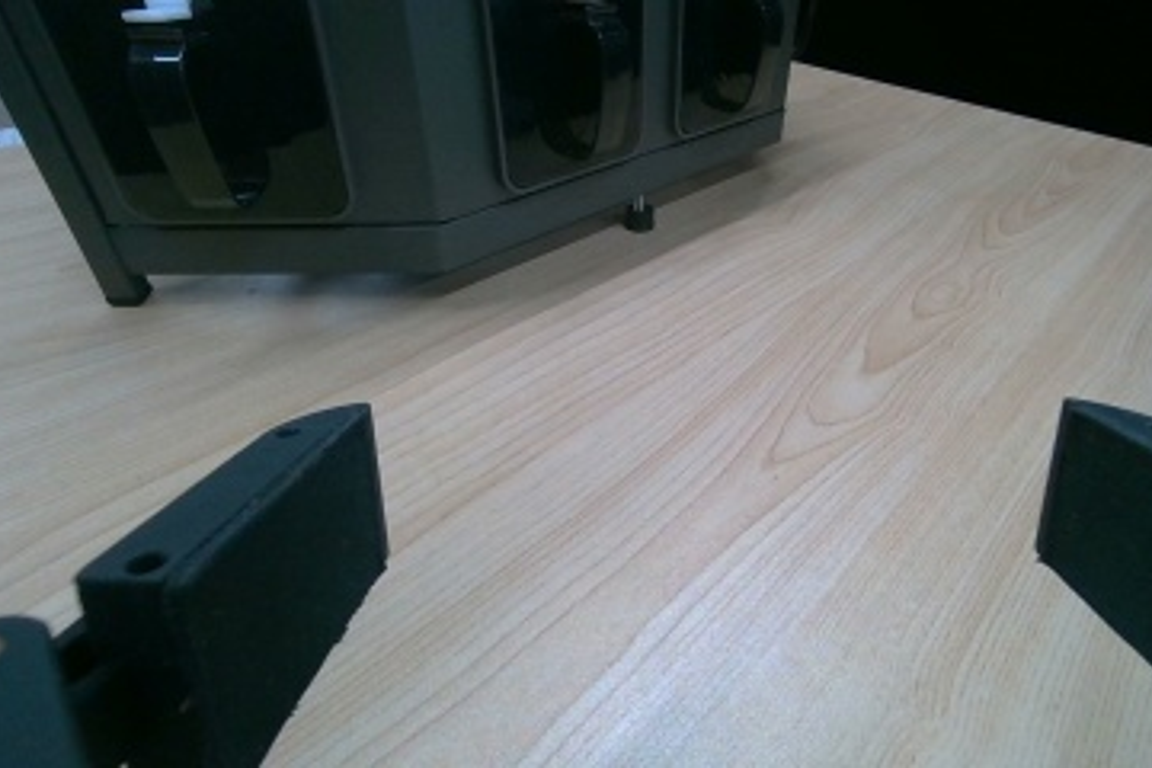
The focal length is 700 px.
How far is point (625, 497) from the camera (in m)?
0.226
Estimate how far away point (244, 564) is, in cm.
6.5
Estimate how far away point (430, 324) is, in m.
0.301
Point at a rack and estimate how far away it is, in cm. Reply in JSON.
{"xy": [420, 174], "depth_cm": 27.1}
